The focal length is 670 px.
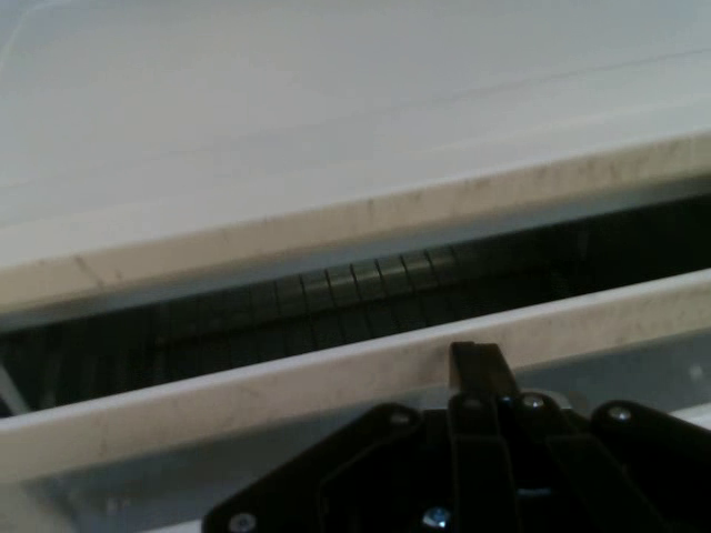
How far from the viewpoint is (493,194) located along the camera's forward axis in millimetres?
232

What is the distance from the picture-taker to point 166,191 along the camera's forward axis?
23.7 cm

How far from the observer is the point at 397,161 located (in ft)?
0.776

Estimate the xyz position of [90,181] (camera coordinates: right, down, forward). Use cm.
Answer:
(-9.7, -3.1, 24.8)

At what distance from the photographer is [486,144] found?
240 millimetres

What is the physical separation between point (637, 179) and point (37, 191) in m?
0.215

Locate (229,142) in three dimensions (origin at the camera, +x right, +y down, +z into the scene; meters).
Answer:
(-0.049, -0.047, 0.258)

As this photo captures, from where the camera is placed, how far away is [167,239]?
0.711ft

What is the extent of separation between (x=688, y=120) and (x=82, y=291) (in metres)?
0.216

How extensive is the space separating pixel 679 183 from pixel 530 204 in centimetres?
5.8

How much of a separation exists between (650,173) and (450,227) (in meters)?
0.073

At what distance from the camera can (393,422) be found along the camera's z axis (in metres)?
0.133

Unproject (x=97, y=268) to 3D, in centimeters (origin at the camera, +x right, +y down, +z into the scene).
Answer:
(-8.3, 0.1, 21.8)

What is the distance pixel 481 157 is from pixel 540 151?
0.066ft

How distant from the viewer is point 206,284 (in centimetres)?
23.2

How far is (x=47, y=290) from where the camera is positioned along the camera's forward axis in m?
0.219

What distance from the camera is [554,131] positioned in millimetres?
242

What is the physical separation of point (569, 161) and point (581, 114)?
29 mm
